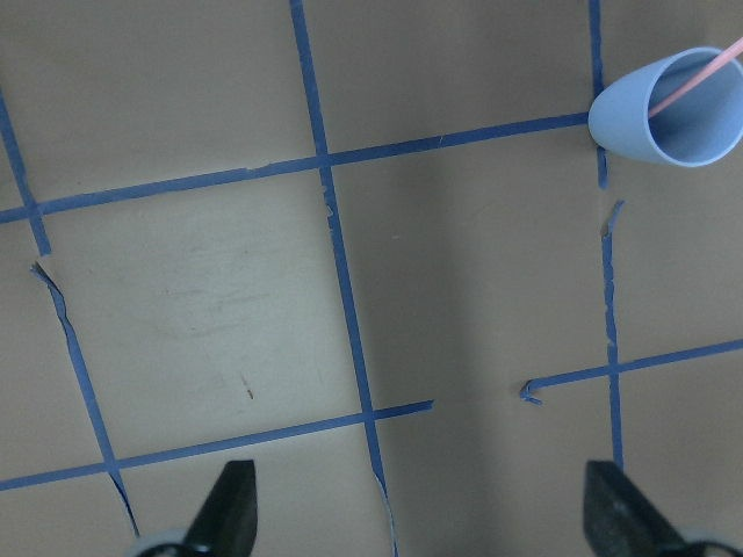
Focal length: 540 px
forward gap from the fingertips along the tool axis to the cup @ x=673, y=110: 29.9 centimeters
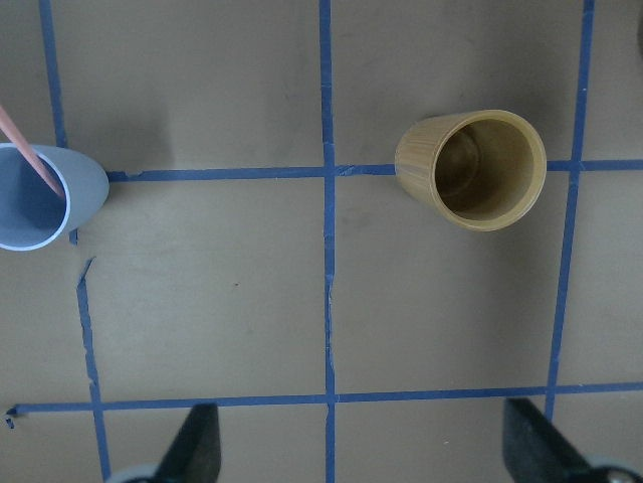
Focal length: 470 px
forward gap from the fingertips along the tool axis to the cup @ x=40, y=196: 26.1 centimeters
